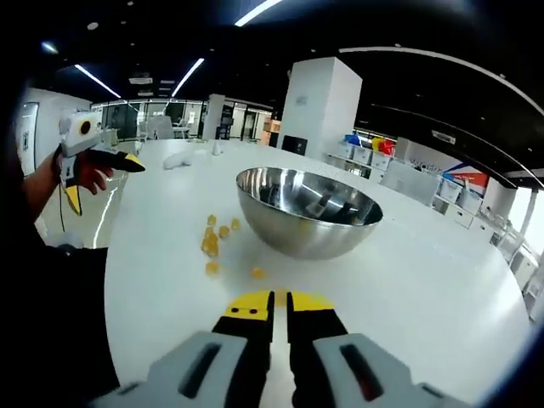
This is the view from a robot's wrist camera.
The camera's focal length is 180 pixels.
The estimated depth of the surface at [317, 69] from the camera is 100 inches.
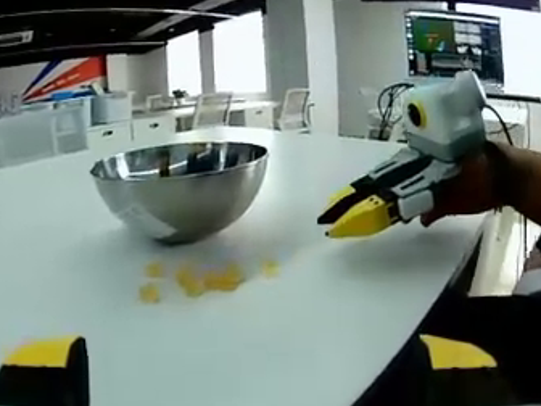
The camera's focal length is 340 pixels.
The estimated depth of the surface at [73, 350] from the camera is 4 inches.
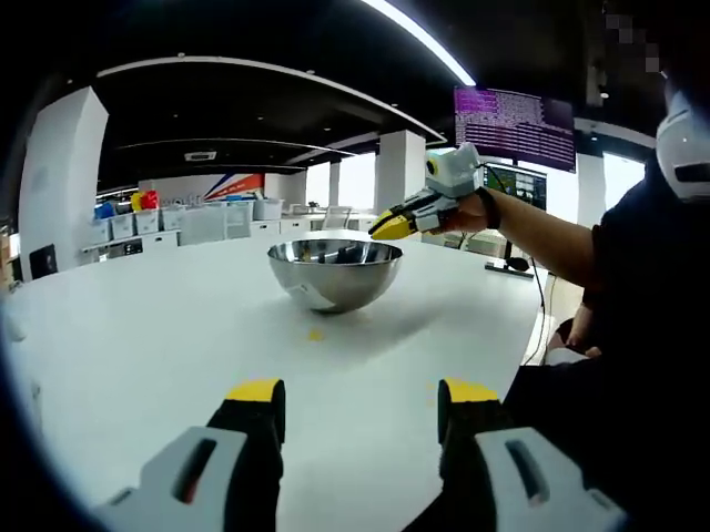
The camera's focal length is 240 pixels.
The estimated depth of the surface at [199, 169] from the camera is 211 inches.
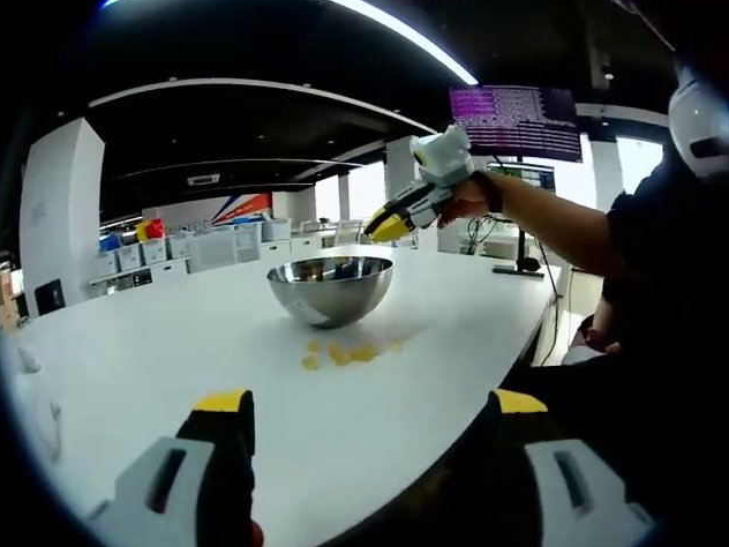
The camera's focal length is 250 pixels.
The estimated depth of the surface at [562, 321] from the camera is 72 inches.
